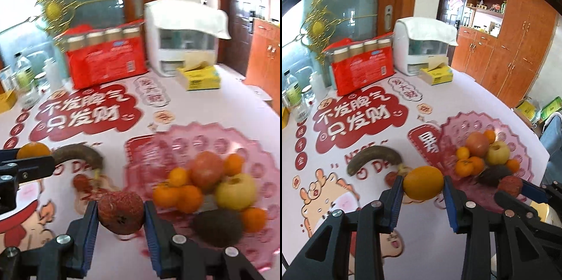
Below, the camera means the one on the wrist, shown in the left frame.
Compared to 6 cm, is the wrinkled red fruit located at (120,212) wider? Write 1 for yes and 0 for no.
0
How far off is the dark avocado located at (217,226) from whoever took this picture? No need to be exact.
19 cm
